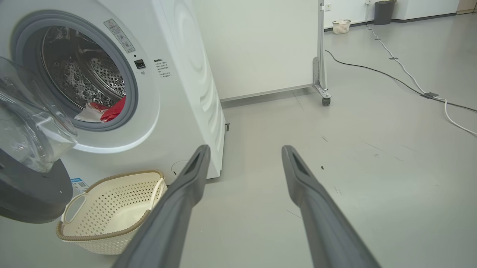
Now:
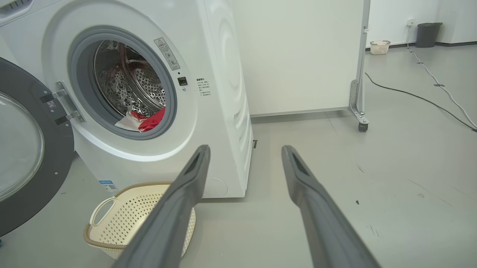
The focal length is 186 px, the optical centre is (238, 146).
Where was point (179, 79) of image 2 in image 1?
[135, 62]
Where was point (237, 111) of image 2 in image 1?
[204, 93]
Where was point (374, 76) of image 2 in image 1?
[336, 54]
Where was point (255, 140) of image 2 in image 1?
[227, 123]
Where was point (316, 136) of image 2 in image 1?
[284, 114]
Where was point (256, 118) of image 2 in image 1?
[227, 102]
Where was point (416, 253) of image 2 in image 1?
[375, 206]
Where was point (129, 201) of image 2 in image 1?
[101, 196]
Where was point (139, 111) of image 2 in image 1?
[100, 102]
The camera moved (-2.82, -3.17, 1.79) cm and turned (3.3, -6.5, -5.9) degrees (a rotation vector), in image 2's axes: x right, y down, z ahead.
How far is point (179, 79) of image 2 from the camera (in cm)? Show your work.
Match in image 1: (135, 62)
Lens distortion: small
Without the rotation = (135, 62) rotated by (-3.3, 6.5, 5.9) degrees = (171, 70)
Parallax in y = 70 − 79 = -9 px, too small to triangulate
Depth ≈ 49.0 cm
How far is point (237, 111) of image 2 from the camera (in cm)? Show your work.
Match in image 1: (204, 93)
Lens distortion: small
Without the rotation = (204, 93) rotated by (-3.3, 6.5, 5.9) degrees = (231, 103)
Parallax in y = 103 − 111 = -8 px, too small to triangulate
Depth ≈ 67.6 cm
